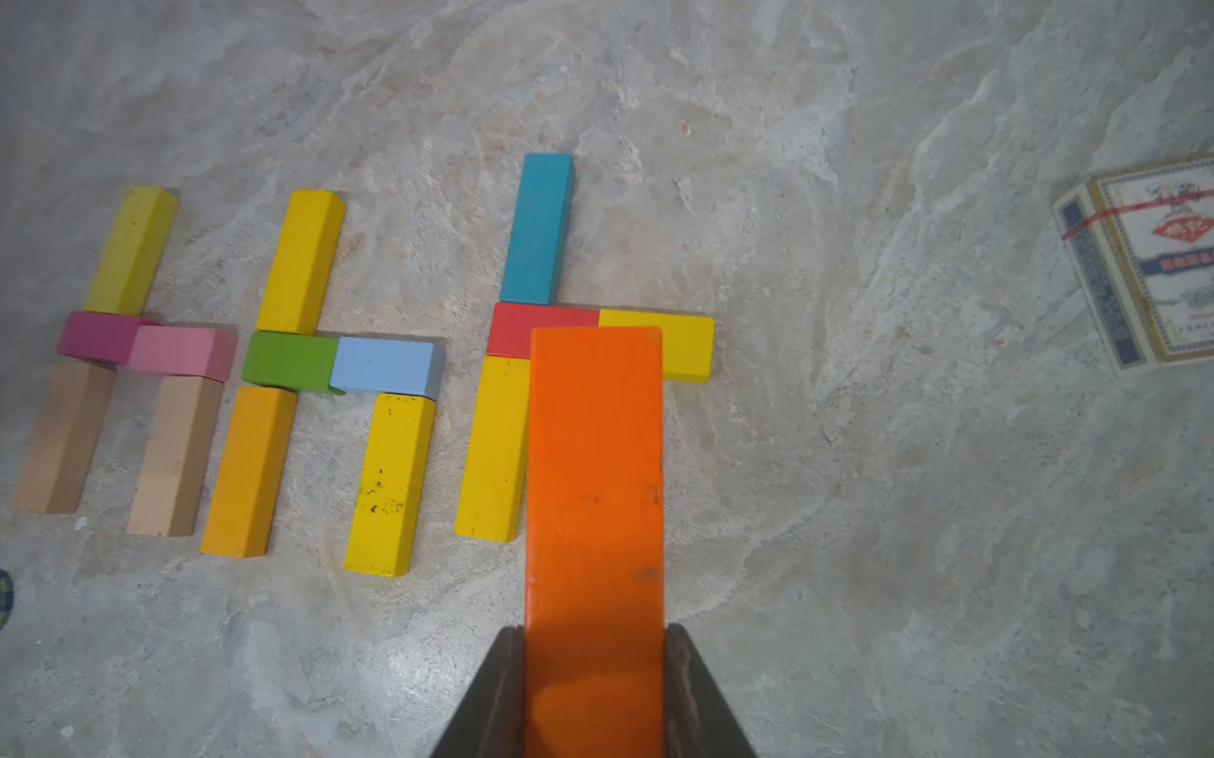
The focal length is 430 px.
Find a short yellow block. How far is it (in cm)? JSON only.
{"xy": [377, 551], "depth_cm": 22.3}
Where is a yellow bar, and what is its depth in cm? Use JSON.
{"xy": [495, 467], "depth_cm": 22.3}
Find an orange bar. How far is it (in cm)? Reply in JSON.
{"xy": [596, 614], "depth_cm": 9.6}
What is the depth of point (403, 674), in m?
0.22
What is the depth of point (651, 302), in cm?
24.3
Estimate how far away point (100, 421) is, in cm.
28.2
